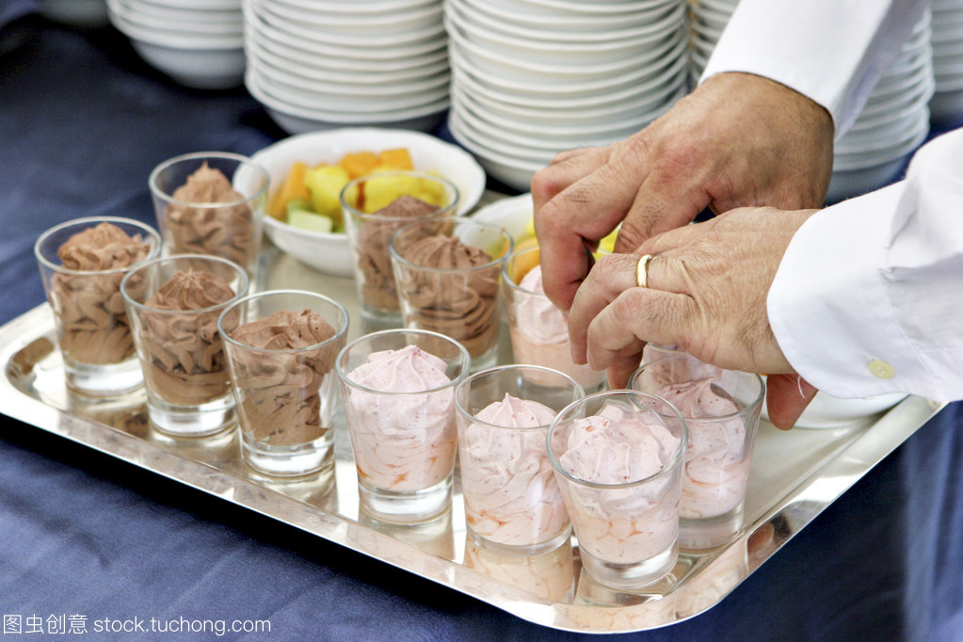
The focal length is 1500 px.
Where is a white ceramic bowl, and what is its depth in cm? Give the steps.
Location: (333, 152)
Edges: (265, 218), (468, 153)
Apparent size = √((468 - 265)² + (218 - 153)²) = 213 px
Physical size ≈ 14.1 cm
Distance = focal length · physical size / apparent size = 1500 · 14.1 / 213 = 99.3 cm
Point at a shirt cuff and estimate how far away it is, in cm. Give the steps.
Location: (842, 302)
Edges: (838, 204), (845, 396)
Apparent size = √((845 - 838)² + (396 - 204)²) = 192 px
Physical size ≈ 8.3 cm
Distance = focal length · physical size / apparent size = 1500 · 8.3 / 192 = 64.8 cm
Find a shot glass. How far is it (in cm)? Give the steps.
Location: (621, 484)
Edges: (612, 392), (633, 588)
Apparent size = √((633 - 612)² + (588 - 392)²) = 197 px
Physical size ≈ 8.8 cm
Distance = focal length · physical size / apparent size = 1500 · 8.8 / 197 = 67.0 cm
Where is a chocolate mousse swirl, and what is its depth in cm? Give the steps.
Location: (95, 294)
Edges: (89, 362), (102, 222)
Apparent size = √((102 - 89)² + (362 - 222)²) = 141 px
Physical size ≈ 7.6 cm
Distance = focal length · physical size / apparent size = 1500 · 7.6 / 141 = 80.9 cm
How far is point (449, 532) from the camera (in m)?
0.724
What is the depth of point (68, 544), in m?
0.717
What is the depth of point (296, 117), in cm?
107.1
